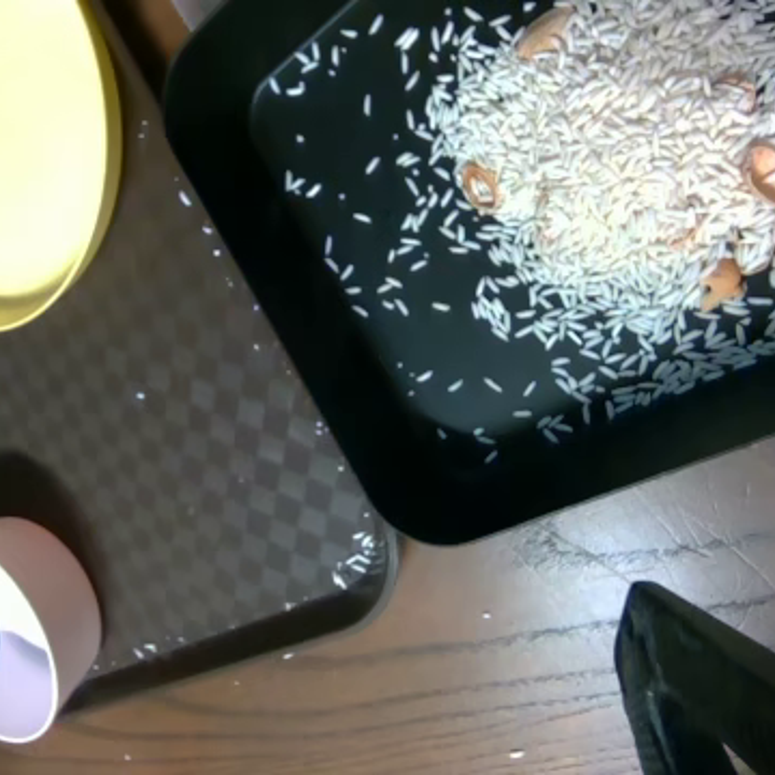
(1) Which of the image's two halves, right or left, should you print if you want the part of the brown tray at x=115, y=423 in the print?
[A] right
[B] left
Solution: [B] left
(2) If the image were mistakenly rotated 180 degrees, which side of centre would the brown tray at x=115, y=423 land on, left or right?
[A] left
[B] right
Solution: [B] right
